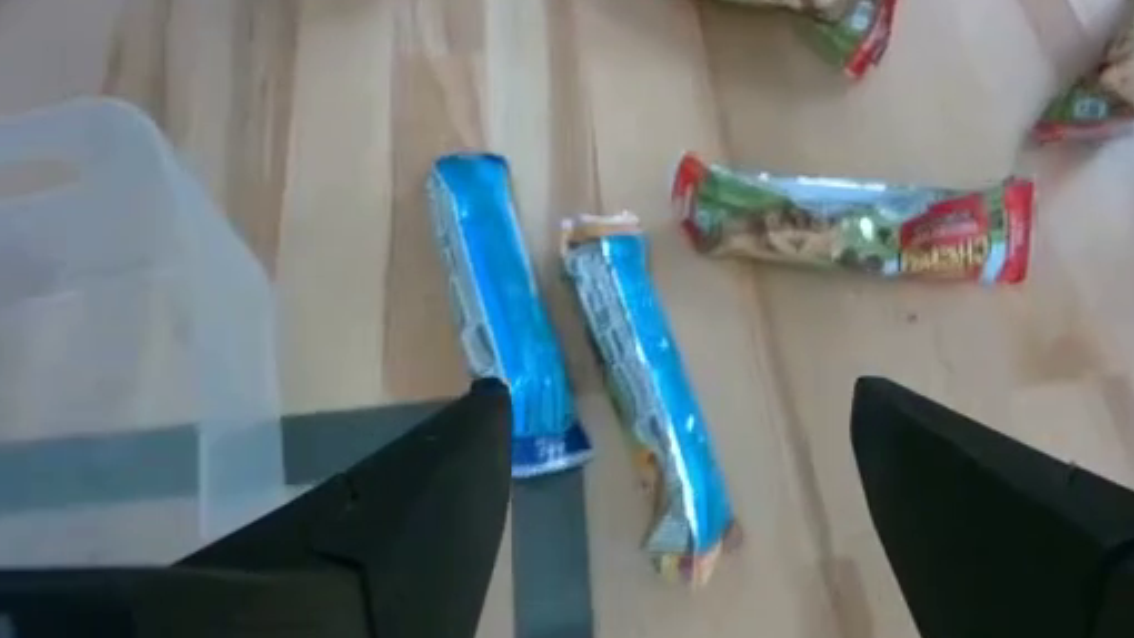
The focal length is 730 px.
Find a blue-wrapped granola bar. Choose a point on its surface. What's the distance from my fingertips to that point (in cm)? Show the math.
Where the fingertips would meet: at (699, 419), depth ≈ 10.9 cm
Blue-wrapped granola bar: at (505, 327), depth ≈ 24.5 cm
Ahead = object depth − fingertip depth = 24.5 − 10.9 = 13.6 cm
Right of the fingertips ≈ -5.2 cm
Down from the fingertips ≈ -0.8 cm
Total distance = √(ahead² + right² + down²) = √(13.6² + (-5.2)² + (-0.8)²) = 14.6 cm
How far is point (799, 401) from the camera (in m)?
0.252
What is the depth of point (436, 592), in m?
0.074
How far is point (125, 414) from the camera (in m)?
0.258
